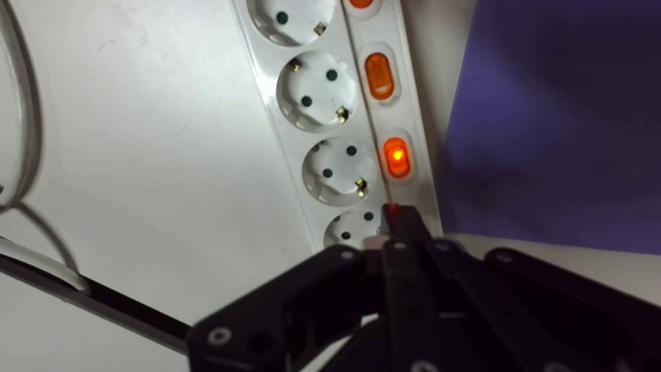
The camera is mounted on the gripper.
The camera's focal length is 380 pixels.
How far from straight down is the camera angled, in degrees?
23°
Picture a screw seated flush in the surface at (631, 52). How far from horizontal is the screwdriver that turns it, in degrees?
89°
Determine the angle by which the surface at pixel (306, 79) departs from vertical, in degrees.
75°
